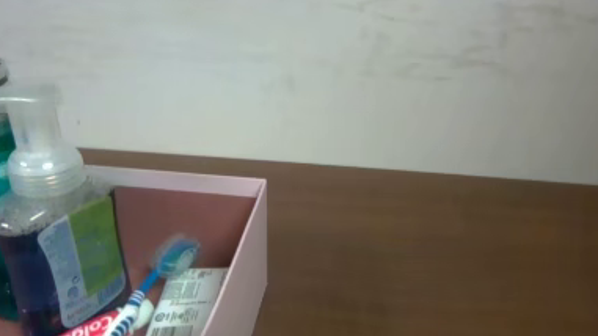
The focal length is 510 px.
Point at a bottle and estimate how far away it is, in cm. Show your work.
Location: (52, 225)
Edge pixels: (16, 86), (82, 322)
Apparent span = √((82 - 16)² + (322 - 86)²) = 245 px
Physical span ≈ 15.4 cm
Depth = focal length × physical span / apparent span = 510 × 15.4 / 245 = 32.1 cm
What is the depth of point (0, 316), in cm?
36.2
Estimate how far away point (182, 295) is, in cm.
35.6
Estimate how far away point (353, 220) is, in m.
0.510
